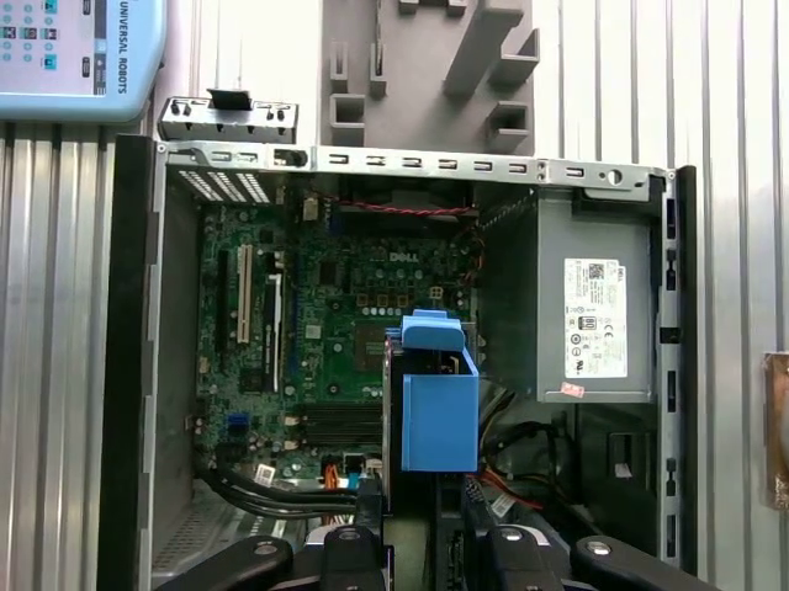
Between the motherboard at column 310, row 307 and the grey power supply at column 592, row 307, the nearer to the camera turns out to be the grey power supply.
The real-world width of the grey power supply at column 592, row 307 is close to 124 mm.
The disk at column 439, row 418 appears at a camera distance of 125 mm.
